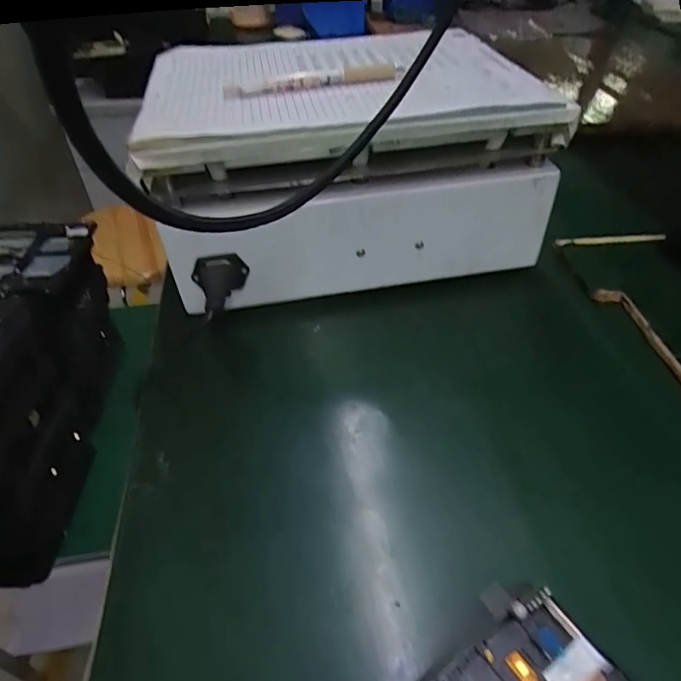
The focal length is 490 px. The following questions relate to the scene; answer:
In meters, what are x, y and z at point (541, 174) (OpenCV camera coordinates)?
(0.152, -0.125, 0.368)

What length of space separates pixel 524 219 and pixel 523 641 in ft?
0.998

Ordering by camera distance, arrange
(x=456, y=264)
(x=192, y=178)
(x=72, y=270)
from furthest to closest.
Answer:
(x=72, y=270) → (x=456, y=264) → (x=192, y=178)

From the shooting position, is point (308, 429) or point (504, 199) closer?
point (504, 199)

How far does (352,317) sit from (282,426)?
0.114 m

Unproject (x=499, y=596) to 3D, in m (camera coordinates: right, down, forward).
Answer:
(0.065, 0.104, 0.198)

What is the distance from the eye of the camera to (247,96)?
0.366 meters

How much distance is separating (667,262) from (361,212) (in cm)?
27.9

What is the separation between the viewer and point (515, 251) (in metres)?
0.409

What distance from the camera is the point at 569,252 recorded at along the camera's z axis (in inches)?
17.46

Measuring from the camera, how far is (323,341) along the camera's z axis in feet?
1.358

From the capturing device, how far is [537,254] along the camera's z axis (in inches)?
16.35

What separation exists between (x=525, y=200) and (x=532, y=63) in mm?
907

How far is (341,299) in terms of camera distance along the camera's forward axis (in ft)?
1.352

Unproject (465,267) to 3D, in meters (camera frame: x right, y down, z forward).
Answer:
(0.106, -0.062, 0.412)

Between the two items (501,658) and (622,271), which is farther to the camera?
(622,271)

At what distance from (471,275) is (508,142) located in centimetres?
10.9

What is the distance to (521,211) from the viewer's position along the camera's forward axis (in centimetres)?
38.4

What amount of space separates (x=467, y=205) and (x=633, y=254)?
7.09 inches

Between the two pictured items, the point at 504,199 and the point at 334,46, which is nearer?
the point at 504,199

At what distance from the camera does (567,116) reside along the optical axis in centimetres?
33.1

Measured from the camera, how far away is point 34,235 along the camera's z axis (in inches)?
23.54

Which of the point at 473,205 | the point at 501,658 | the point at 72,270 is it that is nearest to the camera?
the point at 501,658
